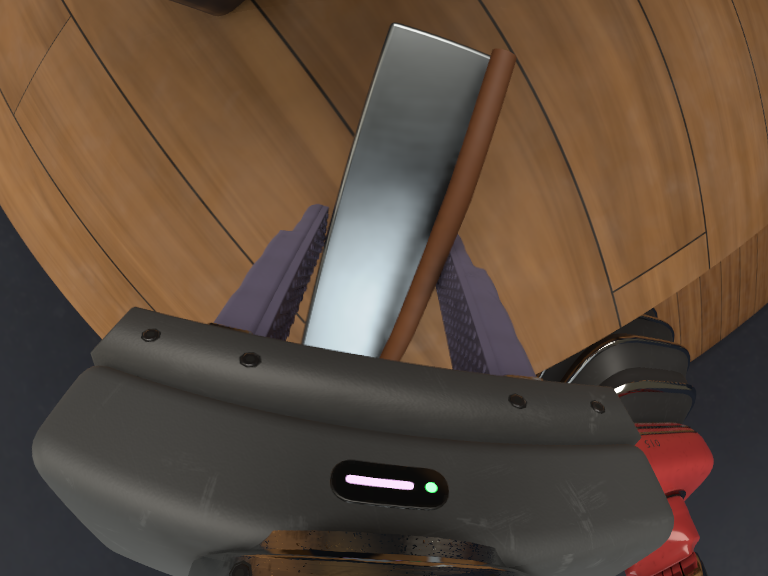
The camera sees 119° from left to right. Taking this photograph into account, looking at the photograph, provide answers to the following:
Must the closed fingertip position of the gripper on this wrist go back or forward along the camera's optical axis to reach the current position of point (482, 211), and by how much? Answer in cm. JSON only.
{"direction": "forward", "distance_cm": 6.6}

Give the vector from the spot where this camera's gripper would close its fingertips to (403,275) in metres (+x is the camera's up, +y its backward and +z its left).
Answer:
(-0.022, -0.003, -0.012)

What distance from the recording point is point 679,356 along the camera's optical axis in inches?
23.24

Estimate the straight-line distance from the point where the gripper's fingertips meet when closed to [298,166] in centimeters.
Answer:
10.0

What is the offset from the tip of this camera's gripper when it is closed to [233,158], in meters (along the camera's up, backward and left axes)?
(0.070, -0.046, 0.113)

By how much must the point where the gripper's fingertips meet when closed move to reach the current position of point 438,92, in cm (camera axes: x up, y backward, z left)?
(6.5, 4.7, -2.8)

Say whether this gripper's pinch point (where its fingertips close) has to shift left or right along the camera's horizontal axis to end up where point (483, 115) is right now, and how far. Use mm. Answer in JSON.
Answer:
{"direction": "right", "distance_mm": 44}

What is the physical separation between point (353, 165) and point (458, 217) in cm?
6.1

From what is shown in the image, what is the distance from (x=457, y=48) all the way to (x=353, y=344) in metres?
0.182

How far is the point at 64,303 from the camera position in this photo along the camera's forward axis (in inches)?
37.64

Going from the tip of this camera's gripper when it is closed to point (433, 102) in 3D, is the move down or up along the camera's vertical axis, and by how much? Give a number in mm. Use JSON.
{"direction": "up", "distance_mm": 61}

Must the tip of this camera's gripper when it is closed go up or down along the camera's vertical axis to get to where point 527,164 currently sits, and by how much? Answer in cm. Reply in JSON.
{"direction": "up", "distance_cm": 6.4}

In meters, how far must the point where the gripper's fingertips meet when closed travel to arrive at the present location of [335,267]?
0.032

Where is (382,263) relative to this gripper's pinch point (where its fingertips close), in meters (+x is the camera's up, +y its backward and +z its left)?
(-0.015, 0.000, 0.000)

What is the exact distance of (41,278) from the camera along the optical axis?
0.894 m

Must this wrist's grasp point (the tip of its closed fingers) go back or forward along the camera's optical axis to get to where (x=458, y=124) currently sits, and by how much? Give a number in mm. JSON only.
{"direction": "back", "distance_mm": 39}

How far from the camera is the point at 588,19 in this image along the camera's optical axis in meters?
0.192

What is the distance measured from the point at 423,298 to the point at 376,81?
4.28 inches

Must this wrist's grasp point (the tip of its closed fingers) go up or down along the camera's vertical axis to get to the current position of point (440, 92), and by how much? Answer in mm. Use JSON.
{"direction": "up", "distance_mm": 65}

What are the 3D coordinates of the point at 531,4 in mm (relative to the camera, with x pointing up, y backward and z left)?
(201, -192, -104)
